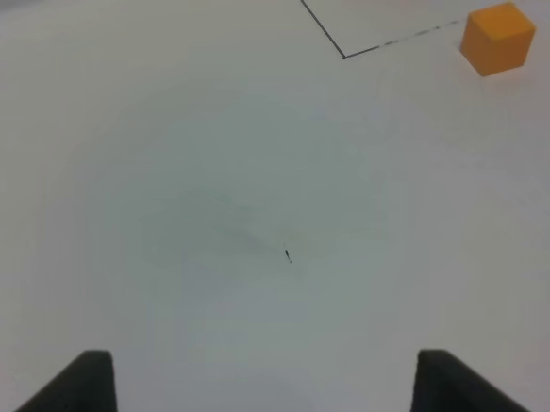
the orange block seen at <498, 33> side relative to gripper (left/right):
right
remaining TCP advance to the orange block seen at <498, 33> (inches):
15.3
